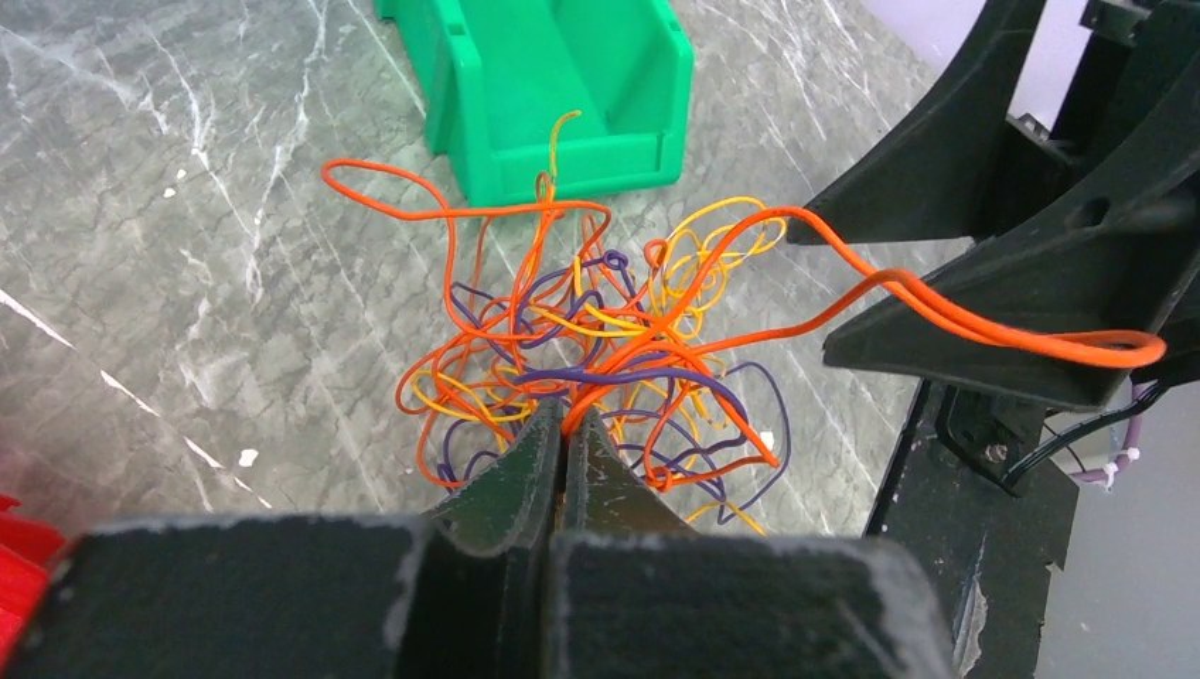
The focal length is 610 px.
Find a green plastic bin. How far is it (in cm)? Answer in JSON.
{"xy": [518, 60], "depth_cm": 36.0}
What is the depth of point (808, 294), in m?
0.379
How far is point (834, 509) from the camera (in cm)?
32.6
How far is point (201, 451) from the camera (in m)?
0.229
